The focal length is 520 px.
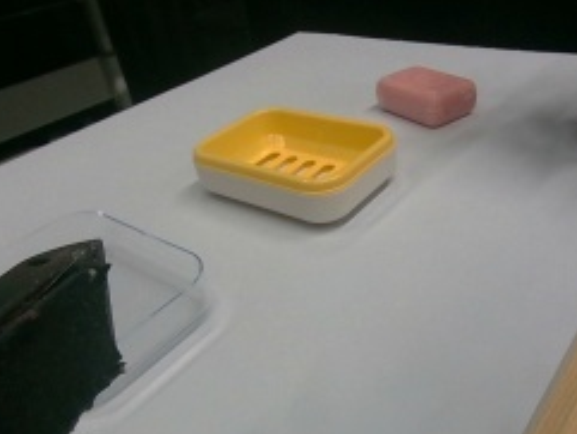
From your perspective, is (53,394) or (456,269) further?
(456,269)

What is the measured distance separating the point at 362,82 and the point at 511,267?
0.333m

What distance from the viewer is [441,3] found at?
1.046 m

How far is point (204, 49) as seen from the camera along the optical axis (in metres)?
2.393

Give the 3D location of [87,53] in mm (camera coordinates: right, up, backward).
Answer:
(-832, 674, -2240)

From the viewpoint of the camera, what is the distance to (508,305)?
0.256 meters

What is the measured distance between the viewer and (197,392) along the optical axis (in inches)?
9.52

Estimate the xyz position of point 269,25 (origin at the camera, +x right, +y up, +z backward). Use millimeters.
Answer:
(-52, 546, -1520)

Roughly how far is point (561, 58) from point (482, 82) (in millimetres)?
102

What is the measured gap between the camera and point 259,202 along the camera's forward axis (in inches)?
13.97

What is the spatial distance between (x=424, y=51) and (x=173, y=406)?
1.718 feet

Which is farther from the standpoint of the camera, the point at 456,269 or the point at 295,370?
the point at 456,269

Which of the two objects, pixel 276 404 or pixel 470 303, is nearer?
pixel 276 404

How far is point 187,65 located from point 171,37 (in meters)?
0.140

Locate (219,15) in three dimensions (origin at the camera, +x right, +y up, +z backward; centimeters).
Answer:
(-29.5, 86.3, -230.3)

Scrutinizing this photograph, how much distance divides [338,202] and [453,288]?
91 mm

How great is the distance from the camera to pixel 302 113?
412 millimetres

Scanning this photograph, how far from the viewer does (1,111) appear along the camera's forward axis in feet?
6.151

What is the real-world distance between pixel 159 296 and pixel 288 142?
0.572ft

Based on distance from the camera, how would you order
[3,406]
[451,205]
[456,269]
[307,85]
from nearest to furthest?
1. [3,406]
2. [456,269]
3. [451,205]
4. [307,85]

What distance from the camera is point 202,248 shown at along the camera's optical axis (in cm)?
34.2

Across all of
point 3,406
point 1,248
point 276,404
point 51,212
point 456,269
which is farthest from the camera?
point 51,212

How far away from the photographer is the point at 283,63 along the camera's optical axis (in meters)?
0.658
